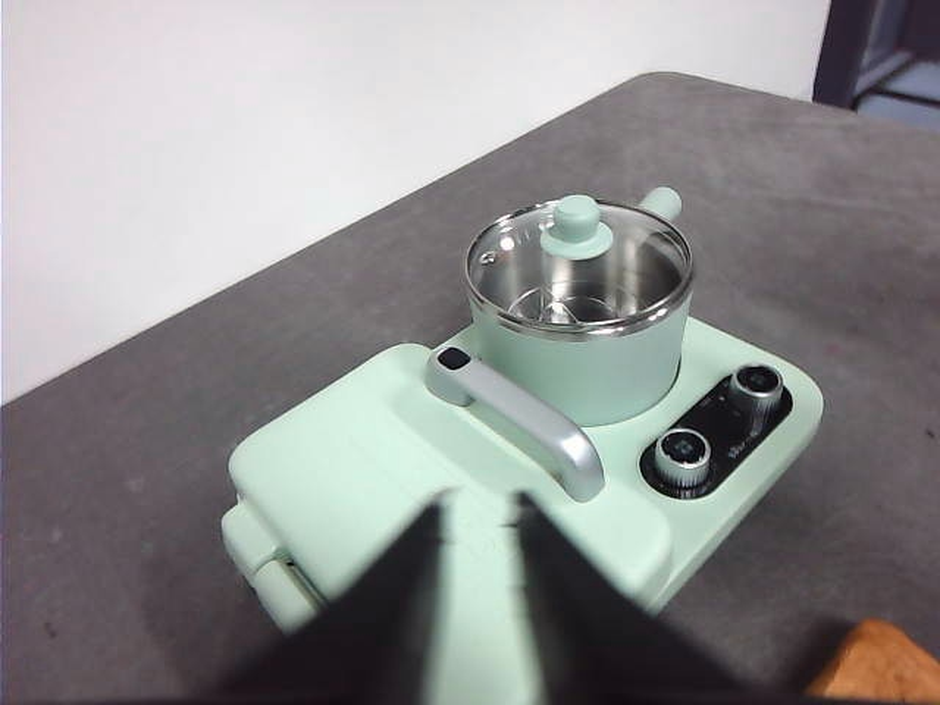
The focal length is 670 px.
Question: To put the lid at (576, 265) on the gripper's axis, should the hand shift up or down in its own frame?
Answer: Down.

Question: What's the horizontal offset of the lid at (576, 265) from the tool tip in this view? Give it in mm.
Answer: 65 millimetres to the right.

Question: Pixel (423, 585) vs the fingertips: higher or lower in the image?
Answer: Lower.

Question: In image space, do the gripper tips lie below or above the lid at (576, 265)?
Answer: Below.

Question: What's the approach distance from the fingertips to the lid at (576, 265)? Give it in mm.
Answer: Approximately 346 millimetres.

